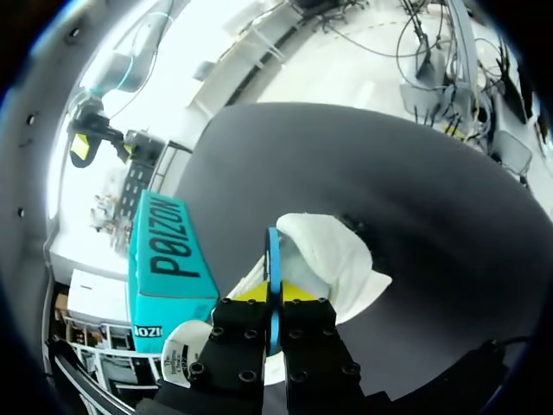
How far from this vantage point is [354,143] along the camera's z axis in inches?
8.41

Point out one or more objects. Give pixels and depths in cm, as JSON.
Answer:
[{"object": "blue-edged insole", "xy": [274, 260], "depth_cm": 11.5}]

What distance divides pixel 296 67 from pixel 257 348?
2.57m

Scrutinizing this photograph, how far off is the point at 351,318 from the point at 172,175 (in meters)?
3.12

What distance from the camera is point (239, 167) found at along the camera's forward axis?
0.38m

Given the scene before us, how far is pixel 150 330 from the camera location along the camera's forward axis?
0.795 feet

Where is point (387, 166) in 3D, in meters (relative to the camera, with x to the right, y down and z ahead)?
(0.128, -0.052, 0.177)

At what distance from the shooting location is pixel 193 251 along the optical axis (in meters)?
0.39

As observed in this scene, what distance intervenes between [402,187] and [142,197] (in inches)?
23.43

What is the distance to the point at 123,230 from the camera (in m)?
2.26

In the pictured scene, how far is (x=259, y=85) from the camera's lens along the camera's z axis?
7.413 feet

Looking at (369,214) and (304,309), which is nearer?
(304,309)

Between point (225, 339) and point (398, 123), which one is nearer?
point (225, 339)

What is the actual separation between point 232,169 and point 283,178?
6.73 inches

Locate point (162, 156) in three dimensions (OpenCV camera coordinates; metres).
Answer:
(-1.487, -0.735, 1.993)

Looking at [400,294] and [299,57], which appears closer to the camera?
[400,294]

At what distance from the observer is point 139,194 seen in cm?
209.5

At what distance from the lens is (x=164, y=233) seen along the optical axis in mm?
370
